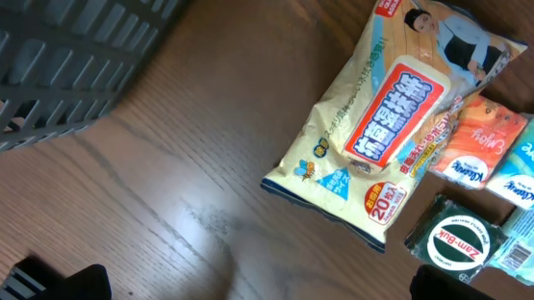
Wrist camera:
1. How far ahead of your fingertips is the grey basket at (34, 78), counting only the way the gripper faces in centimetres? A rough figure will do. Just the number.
10
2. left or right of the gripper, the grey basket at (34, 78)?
left
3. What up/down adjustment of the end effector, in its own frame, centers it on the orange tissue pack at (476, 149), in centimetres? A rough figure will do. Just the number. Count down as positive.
+3
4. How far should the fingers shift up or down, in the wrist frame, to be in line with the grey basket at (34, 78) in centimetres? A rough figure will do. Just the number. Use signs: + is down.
-4
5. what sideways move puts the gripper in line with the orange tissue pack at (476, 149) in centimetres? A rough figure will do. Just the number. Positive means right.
+19
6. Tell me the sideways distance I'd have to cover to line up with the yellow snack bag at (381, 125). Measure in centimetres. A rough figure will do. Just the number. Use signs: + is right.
+11
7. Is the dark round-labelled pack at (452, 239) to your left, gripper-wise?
nope
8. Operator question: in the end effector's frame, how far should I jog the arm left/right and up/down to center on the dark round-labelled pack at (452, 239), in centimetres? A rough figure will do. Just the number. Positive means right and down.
+18, +11
